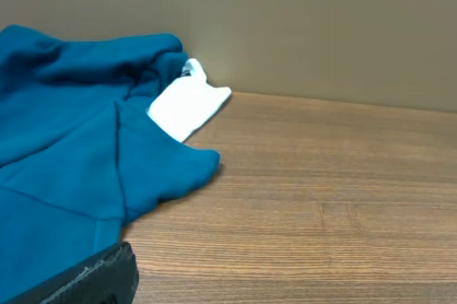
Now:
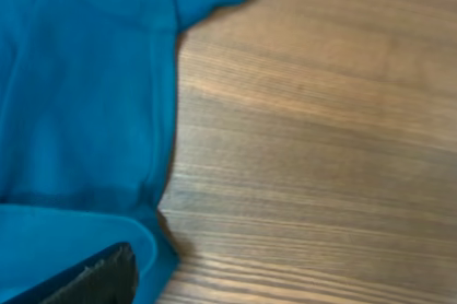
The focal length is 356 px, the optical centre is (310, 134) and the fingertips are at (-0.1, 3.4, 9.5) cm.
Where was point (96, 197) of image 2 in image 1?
out of view
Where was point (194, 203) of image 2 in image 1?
out of view
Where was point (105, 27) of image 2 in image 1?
[52, 218]
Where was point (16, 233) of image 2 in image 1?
out of view
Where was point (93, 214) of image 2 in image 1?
out of view
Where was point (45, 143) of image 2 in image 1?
out of view
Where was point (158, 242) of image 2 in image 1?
out of view
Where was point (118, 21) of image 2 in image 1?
[66, 213]
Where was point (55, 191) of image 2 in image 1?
out of view
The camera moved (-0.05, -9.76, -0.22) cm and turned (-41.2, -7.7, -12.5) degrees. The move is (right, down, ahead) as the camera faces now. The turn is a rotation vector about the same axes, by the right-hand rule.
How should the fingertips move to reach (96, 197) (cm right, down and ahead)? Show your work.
Same point in image 1: out of view, so can't triangulate
Estimated depth ≈ 23.8 cm
Right of the camera ≈ -14.5 cm
Down from the camera ≈ 4.3 cm
From the fingertips = (right, down, depth) − fingertips = (-14.5, 4.3, 23.8) − (-0.1, 3.4, 9.5) = (-14.4, 0.9, 14.3) cm
Would the fingertips close on that exact spot? no
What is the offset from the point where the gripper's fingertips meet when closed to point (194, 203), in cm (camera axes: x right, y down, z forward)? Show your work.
Same point in image 1: out of view, so can't triangulate
Estimated depth ≈ 26.5 cm
Right of the camera = (x − centre x) × depth ÷ focal length = (194 − 310) × 26.5 ÷ 356 = -8.6 cm
Down from the camera = (y − centre y) × depth ÷ focal length = (203 − 134) × 26.5 ÷ 356 = 5.1 cm
From the fingertips = (right, down, depth) − fingertips = (-8.6, 5.1, 26.5) − (-0.1, 3.4, 9.5) = (-8.5, 1.7, 17.0) cm
Would the fingertips close on that exact spot? no
